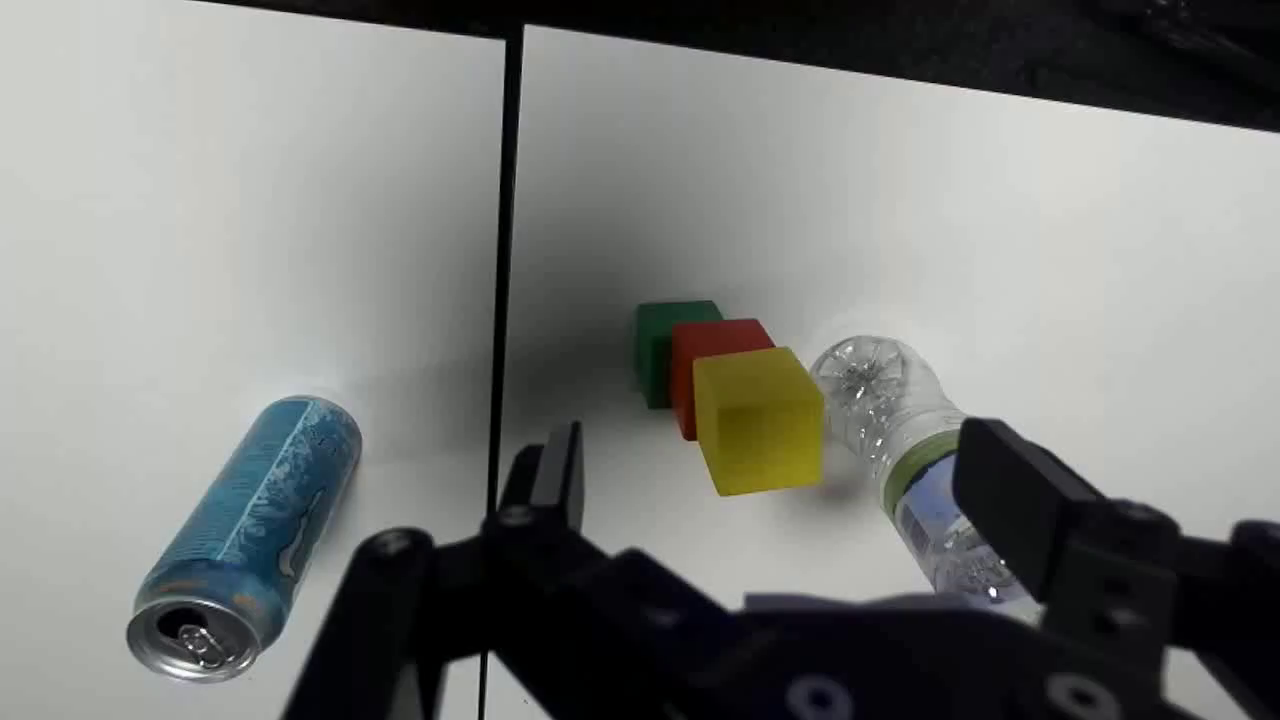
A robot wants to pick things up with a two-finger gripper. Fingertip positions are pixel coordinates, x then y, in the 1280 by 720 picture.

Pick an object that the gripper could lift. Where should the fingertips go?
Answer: [[132, 554], [313, 614]]

